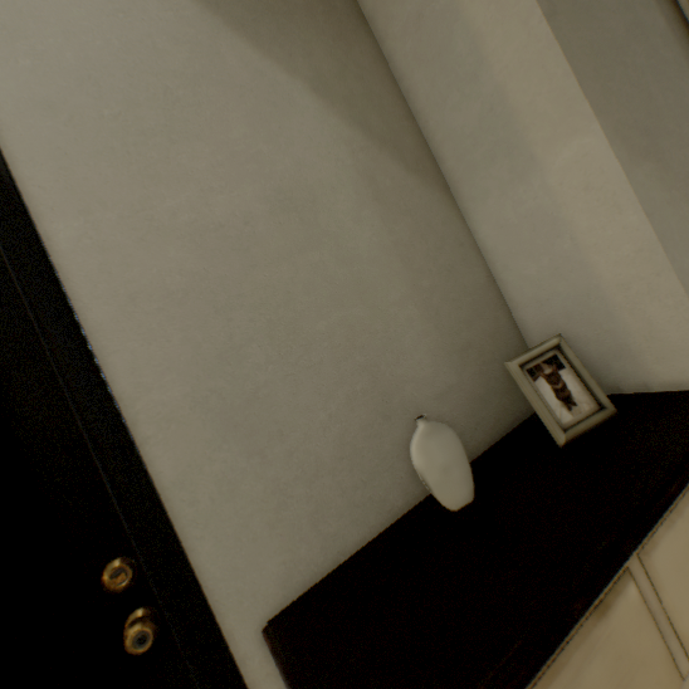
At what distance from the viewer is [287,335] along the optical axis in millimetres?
908

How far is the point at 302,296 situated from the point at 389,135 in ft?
1.87

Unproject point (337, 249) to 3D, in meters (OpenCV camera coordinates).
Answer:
(-0.02, -0.24, 1.00)

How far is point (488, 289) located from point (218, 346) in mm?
779

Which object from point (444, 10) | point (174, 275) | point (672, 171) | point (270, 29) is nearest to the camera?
point (174, 275)

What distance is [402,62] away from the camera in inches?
44.4

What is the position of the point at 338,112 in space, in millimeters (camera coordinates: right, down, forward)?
(-16, -637, 1070)

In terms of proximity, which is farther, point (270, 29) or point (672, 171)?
point (270, 29)

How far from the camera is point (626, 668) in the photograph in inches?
21.9

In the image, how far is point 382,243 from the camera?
1.05 m

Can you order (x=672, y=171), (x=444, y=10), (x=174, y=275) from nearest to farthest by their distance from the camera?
(x=174, y=275), (x=672, y=171), (x=444, y=10)

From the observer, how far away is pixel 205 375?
2.70 feet

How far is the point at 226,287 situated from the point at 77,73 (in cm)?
55

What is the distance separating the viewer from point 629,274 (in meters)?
0.89

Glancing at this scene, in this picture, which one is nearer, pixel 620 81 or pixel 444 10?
pixel 620 81

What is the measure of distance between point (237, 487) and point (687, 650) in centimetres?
75

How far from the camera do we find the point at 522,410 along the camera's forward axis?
1.15 metres

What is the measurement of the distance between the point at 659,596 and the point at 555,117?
903 mm

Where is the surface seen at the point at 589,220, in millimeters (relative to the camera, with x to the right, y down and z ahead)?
(553, -282, 908)

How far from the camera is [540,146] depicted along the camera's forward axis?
0.92m

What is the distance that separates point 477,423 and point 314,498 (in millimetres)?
475

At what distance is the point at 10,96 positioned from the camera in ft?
2.49

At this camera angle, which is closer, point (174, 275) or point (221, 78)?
point (174, 275)
